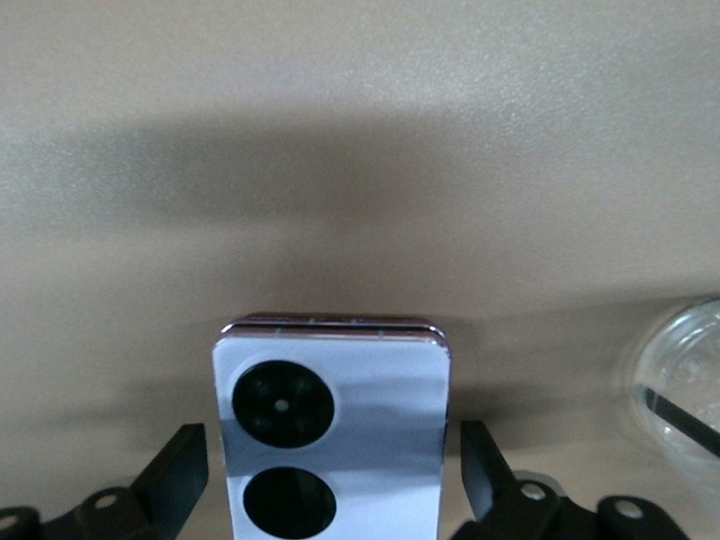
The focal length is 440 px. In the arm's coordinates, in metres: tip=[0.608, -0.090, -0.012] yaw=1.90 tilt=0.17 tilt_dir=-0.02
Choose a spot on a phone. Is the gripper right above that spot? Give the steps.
Phone: at (333, 395)
Going straight down, the gripper lands at: (334, 430)
Gap right in the image ≈ 0.002 m
Gap up in the image ≈ 0.026 m
Image right, in the arm's axes = (cos(yaw), sin(yaw)) = (cos(1.90), sin(1.90)) = (-0.323, 0.946)
Image up, in the arm's axes = (-sin(yaw), cos(yaw)) = (-0.946, -0.323)
Move = gap right × image right + gap up × image up = 0.002 × (-0.323, 0.946) + 0.026 × (-0.946, -0.323) = (-0.025, -0.007) m
New position = tip + move = (0.608, -0.090) + (-0.025, -0.007) = (0.583, -0.097) m
Length of the move = √((-0.025)² + (-0.007)²) = 0.026 m
Lined up (within 0.02 m)? 0.026 ≥ 0.02, so no
